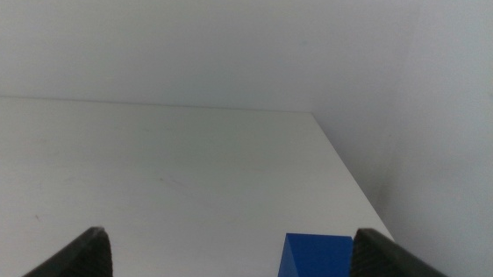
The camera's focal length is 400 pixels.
Should the hand be moved left or right to match up with the blue cube at (313,270)? Reply in plain English.
=> The blue cube at (313,270) is positioned to the gripper's right.
what's the forward distance to the blue cube at (313,270) from the fingertips along the gripper's pointing direction
Measure in millimetres. Reply in plain English.
=> The gripper's remaining advance to be level with the blue cube at (313,270) is 121 millimetres.
Vertical offset of the blue cube at (313,270) w.r.t. gripper axis, gripper frame. Measure in millimetres. Reply in plain English.
=> In the tool frame, the up-or-down offset from the tool line to the blue cube at (313,270) is 98 millimetres down.
